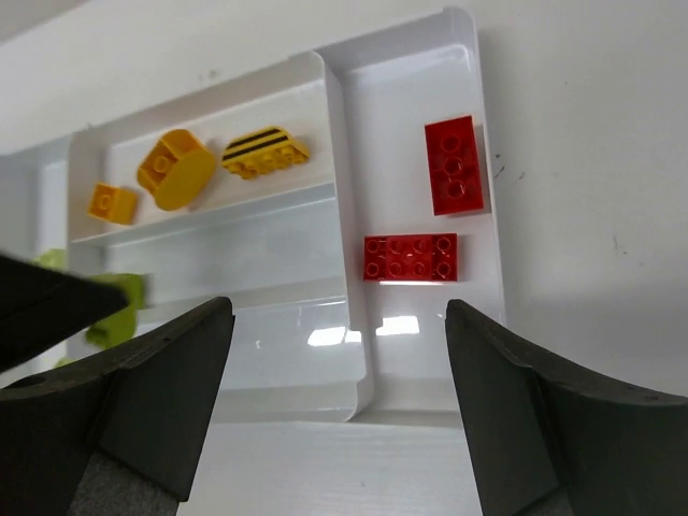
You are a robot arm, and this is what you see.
The object referred to as the red lego at 449,140 is roughly 6.3 centimeters long.
The real width of the red lego at 449,140 is roughly 3.1 centimeters.
The camera sees the red lego at 449,140 at a depth of 28.0 centimeters.
The camera's distance to the white divided tray at 273,242 comes out to 33.8 centimeters.
